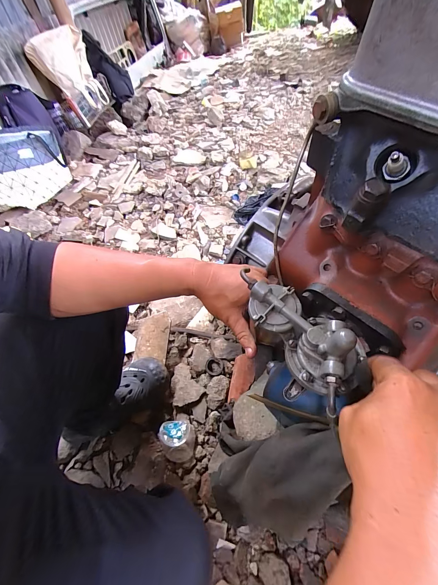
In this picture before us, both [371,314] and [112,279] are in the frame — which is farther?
[112,279]

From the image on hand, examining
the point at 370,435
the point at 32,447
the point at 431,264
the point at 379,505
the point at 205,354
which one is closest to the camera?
the point at 379,505

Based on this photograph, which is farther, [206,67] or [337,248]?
[206,67]

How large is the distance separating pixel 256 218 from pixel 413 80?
0.857 ft

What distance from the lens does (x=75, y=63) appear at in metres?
1.21

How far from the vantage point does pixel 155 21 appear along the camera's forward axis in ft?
6.66

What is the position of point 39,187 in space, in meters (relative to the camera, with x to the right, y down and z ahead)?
(-0.726, -0.421, 1.067)

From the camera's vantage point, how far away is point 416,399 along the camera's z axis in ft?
0.53

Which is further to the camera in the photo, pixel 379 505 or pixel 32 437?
pixel 32 437

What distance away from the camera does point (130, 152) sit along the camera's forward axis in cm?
134.1

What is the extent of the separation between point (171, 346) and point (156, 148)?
3.530 feet

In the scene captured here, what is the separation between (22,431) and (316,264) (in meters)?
0.43

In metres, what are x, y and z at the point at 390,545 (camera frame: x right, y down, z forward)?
(0.081, 0.120, 0.125)

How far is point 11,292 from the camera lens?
0.29 metres

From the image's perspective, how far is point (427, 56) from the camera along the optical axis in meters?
0.18

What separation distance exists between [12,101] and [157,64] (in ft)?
5.14

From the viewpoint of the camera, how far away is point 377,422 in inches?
6.44

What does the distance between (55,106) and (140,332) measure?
1.30 meters

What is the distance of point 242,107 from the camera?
163.4 cm

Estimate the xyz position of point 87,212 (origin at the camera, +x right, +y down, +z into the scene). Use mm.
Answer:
(-566, -345, 1137)

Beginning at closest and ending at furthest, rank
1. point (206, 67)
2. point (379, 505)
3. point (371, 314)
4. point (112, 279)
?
1. point (379, 505)
2. point (371, 314)
3. point (112, 279)
4. point (206, 67)

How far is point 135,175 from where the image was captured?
124.8cm

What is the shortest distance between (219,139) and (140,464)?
1.48 meters
